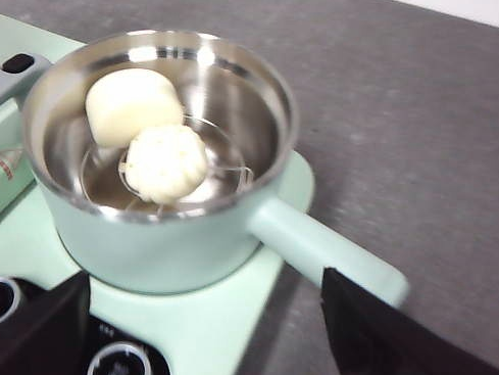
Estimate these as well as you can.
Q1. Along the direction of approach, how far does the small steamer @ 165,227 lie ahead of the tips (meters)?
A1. Looks like 0.098 m.

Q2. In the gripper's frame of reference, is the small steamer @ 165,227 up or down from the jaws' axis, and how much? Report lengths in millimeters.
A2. It's 34 mm down.

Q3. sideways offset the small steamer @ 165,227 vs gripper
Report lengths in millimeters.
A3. Approximately 20 mm left.

